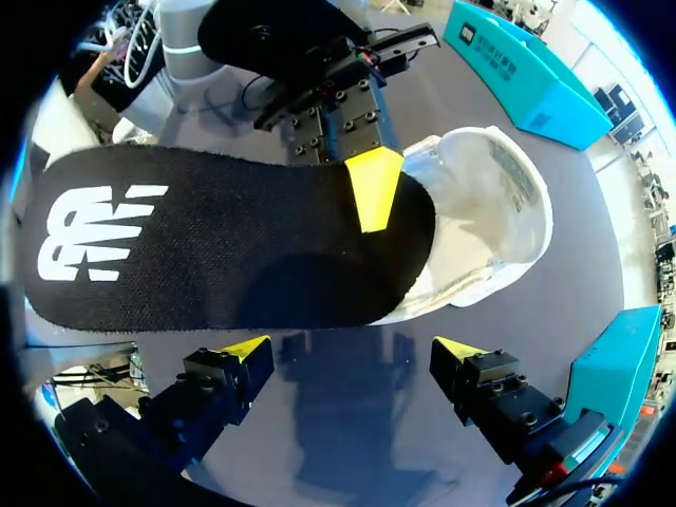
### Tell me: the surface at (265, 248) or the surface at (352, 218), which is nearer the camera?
the surface at (265, 248)

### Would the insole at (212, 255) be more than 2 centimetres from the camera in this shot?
yes

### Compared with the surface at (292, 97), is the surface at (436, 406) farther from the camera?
yes

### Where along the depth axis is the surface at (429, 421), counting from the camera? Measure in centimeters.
18.5 centimetres

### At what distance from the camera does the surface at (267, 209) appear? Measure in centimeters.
6.5 centimetres

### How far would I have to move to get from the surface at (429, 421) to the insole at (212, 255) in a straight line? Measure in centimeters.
25.4 centimetres

